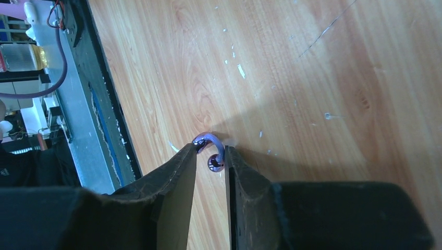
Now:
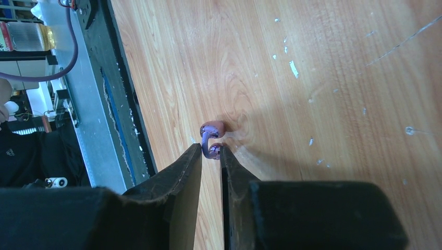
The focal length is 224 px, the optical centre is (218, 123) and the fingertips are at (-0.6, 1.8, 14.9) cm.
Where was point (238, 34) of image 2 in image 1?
[198, 44]
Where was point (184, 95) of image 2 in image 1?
[160, 102]
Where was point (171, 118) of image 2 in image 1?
[151, 125]
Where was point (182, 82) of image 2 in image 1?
[157, 90]
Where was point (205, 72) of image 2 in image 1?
[175, 79]
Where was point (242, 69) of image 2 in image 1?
[203, 75]
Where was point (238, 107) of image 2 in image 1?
[203, 108]
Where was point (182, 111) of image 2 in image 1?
[159, 117]
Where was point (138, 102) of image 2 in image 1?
[123, 113]
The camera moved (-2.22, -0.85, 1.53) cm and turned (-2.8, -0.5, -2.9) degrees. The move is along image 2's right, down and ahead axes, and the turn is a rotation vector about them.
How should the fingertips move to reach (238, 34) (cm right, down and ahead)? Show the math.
Match in image 1: (198, 44)
Lens distortion: small
Without the rotation = (198, 44) rotated by (2.8, 0.5, 2.9) degrees = (204, 31)
Disparity in x = 204 - 238 = -34 px
Pixels from centre = 204 - 218 = -14 px
Depth = (focal length × move right - pixels from centre × move ahead) / disparity = (224 × (-2.22) - (-14) × 1.53) / (-34) = (-497.28 - (-21.42)) / (-34) = -475.86 / (-34) = 14.0 cm
Right of the camera = (x - centre x) × depth / focal length = (238 - 218) × 14.0 / 224 = 1.2 cm
Down from the camera = (y - centre y) × depth / focal length = (34 - 123) × 14.0 / 224 = -5.6 cm
From the fingertips = (right, down, depth) - fingertips = (1.2, -5.6, 14.0) - (-0.6, 1.8, 14.9) = (1.8, -7.4, -0.9) cm
Would closing now pinch that exact spot? no
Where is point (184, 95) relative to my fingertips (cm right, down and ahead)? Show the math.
Match in image 1: (160, 102)
Lens distortion: small
Without the rotation = (160, 102) rotated by (2.8, 0.5, 2.9) degrees = (163, 88)
Disparity in x = 163 - 184 = -21 px
Pixels from centre = 163 - 218 = -55 px
Depth = (focal length × move right - pixels from centre × move ahead) / disparity = (224 × (-2.22) - (-55) × 1.53) / (-21) = (-497.28 - (-84.15)) / (-21) = -413.13 / (-21) = 19.7 cm
Right of the camera = (x - centre x) × depth / focal length = (184 - 218) × 19.7 / 224 = -3.0 cm
Down from the camera = (y - centre y) × depth / focal length = (95 - 123) × 19.7 / 224 = -2.5 cm
From the fingertips = (right, down, depth) - fingertips = (-3.0, -2.5, 19.7) - (-0.6, 1.8, 14.9) = (-2.4, -4.3, 4.8) cm
Would closing now pinch that exact spot? no
